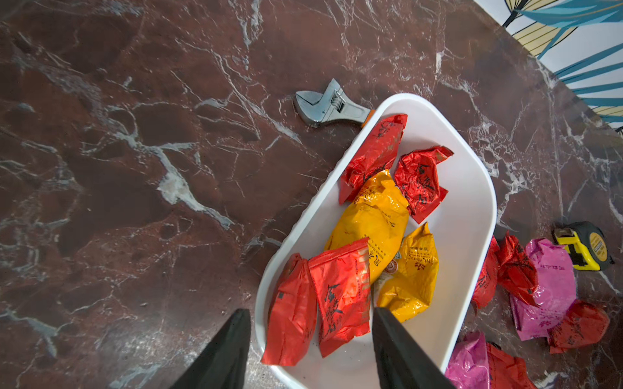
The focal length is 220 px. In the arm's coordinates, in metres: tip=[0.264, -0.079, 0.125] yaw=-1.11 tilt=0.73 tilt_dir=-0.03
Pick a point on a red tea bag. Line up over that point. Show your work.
Red tea bag: at (293, 313)
Going straight down, the gripper lands at: (287, 295)
Gap right in the picture ≈ 0.003 m
Gap up in the picture ≈ -0.009 m
Picture right, in the arm's axes = (cos(yaw), sin(yaw)) = (cos(-1.11), sin(-1.11)) = (0.445, -0.896)
Picture up, in the arm's axes = (-sin(yaw), cos(yaw)) = (0.896, 0.445)
Move = gap right × picture right + gap up × picture up = 0.003 × (0.445, -0.896) + (-0.009) × (0.896, 0.445) = (-0.007, -0.007) m
New position = tip + move = (0.264, -0.079) + (-0.007, -0.007) = (0.257, -0.086) m
Distance to move = √((-0.007)² + (-0.007)²) = 0.010 m
Already lined up (within 0.02 m)? 0.010 < 0.02, so yes
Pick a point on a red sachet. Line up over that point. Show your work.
Red sachet: at (375, 157)
Going straight down, the gripper lands at: (287, 295)
Gap right in the picture ≈ 0.084 m
Gap up in the picture ≈ 0.095 m
Picture right, in the arm's axes = (cos(yaw), sin(yaw)) = (cos(-1.11), sin(-1.11)) = (0.445, -0.896)
Picture up, in the arm's axes = (-sin(yaw), cos(yaw)) = (0.896, 0.445)
Move = gap right × picture right + gap up × picture up = 0.084 × (0.445, -0.896) + 0.095 × (0.896, 0.445) = (0.122, -0.033) m
New position = tip + move = (0.264, -0.079) + (0.122, -0.033) = (0.386, -0.112) m
Distance to move = √(0.122² + (-0.033)²) = 0.126 m
Already lined up (within 0.02 m)? 0.126 ≥ 0.02, so no
